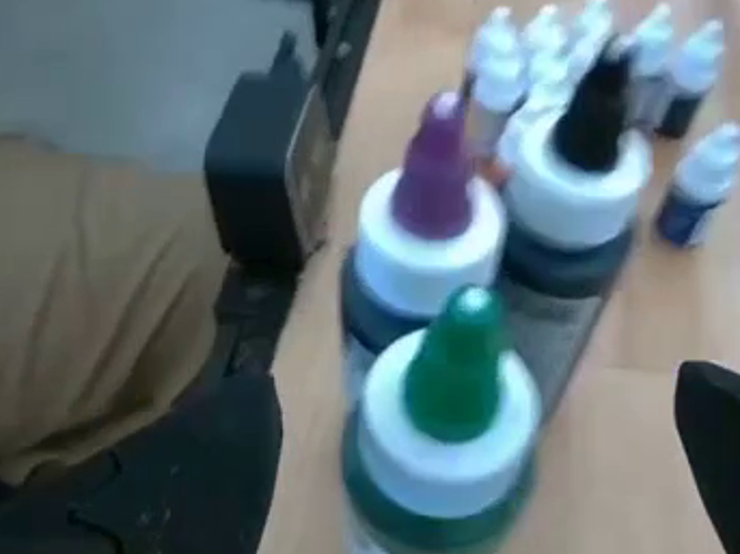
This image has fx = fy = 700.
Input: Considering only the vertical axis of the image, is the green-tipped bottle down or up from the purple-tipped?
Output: down
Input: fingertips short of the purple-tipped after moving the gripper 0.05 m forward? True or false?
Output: false
